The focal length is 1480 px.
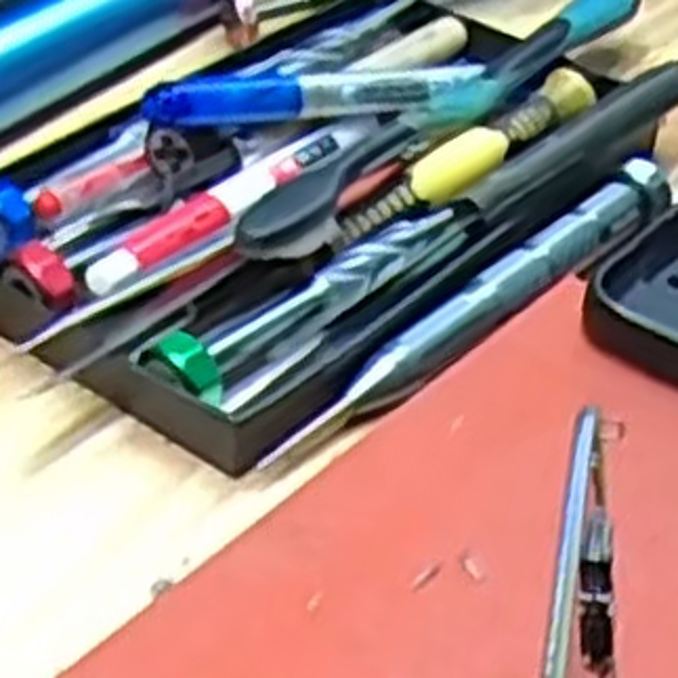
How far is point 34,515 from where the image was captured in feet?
0.917

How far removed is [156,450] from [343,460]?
38 mm

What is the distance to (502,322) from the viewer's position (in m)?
0.319

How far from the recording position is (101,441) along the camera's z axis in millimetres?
295

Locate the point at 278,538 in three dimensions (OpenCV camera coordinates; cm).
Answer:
(-1.1, 3.5, 26.7)

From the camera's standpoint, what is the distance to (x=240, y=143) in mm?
345

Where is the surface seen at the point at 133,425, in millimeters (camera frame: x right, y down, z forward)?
(-41, 17, 298)

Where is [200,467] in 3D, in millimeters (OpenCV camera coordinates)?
(-27, 25, 290)

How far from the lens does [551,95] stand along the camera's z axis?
0.373 meters

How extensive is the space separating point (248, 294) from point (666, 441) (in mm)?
92

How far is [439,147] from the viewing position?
349 mm

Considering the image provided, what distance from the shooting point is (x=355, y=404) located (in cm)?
29.8

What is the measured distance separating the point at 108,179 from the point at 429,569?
0.416 ft

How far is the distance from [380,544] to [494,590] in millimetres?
22

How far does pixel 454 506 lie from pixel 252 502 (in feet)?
0.123

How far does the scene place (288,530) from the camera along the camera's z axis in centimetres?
26.9

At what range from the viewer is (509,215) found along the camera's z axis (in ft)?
1.097
